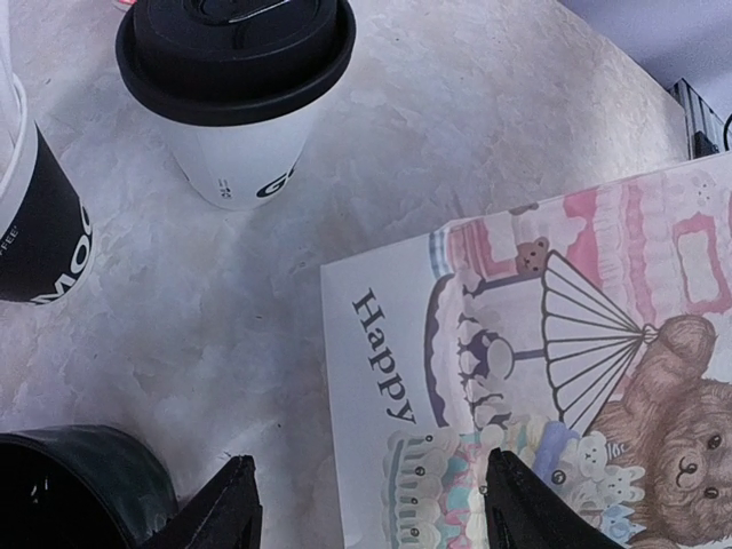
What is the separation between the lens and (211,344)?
19.6 centimetres

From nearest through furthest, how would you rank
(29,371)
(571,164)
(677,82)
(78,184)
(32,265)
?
(32,265), (29,371), (78,184), (571,164), (677,82)

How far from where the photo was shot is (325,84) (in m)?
0.125

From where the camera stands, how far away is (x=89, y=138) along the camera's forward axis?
0.204 meters

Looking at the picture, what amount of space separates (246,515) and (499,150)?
0.272 m

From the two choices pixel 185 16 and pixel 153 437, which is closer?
pixel 185 16

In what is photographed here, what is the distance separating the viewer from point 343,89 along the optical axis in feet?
0.837

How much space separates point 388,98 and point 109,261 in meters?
0.206

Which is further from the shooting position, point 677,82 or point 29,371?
point 677,82

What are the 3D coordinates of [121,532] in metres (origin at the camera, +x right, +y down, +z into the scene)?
(-0.078, 0.082, 0.093)

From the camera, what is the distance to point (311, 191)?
230mm

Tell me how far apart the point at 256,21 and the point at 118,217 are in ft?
0.481

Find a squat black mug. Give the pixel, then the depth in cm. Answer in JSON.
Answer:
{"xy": [74, 486], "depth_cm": 14.7}

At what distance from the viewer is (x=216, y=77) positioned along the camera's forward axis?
10.7cm

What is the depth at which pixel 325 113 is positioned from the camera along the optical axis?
0.809 feet

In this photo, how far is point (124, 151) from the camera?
0.208 meters

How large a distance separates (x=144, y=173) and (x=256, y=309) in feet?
0.350

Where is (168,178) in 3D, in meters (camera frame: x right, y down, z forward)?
(-0.115, -0.056, 0.211)
